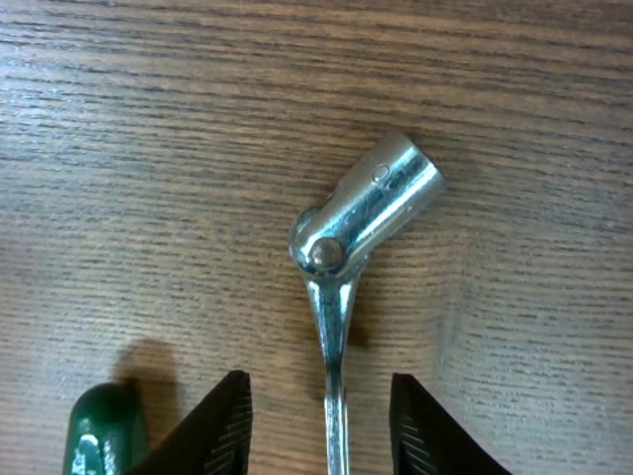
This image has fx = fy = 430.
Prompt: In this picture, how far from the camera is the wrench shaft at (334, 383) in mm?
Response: Approximately 107 millimetres.

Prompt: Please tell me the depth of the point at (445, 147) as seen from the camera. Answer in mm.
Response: Approximately 94 millimetres.

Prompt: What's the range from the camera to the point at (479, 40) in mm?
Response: Approximately 88 millimetres.

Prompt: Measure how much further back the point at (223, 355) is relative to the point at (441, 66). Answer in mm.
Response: Approximately 22 millimetres.

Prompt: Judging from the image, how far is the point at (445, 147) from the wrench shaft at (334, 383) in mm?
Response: Approximately 63 millimetres.

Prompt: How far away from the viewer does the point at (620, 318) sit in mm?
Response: Approximately 103 millimetres.

